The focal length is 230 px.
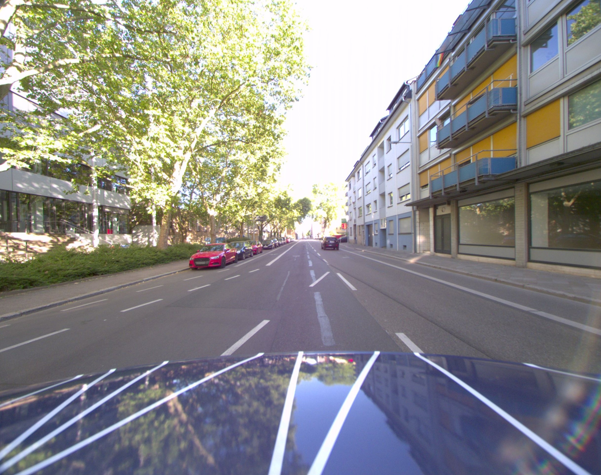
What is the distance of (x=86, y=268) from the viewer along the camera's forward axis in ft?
30.2

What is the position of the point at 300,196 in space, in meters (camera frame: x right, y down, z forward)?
(0.22, -9.73, 53.30)

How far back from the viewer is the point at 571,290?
6.10m

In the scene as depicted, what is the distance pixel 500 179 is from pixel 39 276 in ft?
57.3

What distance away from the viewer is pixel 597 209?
1260 cm

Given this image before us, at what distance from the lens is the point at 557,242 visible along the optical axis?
41.5ft

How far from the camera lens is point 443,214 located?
1412cm

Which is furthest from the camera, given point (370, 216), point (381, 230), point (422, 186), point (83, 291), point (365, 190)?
point (365, 190)

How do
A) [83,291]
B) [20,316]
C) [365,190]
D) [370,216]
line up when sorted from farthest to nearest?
[365,190] > [370,216] > [83,291] > [20,316]

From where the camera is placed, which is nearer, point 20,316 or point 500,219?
point 20,316

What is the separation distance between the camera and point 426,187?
16.7m

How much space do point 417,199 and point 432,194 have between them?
4663mm

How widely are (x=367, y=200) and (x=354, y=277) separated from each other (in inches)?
957

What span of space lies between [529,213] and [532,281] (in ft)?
10.2

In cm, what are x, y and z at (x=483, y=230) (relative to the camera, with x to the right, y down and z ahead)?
(1040, -41, 1271)

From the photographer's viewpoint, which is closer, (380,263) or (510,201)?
(510,201)

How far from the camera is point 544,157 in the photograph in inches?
321

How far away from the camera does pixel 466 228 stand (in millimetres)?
12751

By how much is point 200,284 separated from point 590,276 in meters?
12.9

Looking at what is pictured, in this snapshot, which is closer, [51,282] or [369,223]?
[51,282]

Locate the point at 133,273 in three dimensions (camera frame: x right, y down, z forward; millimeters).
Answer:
(-8355, 1822, 11317)

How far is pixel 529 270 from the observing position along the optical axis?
28.5 feet

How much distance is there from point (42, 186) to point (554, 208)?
3616cm
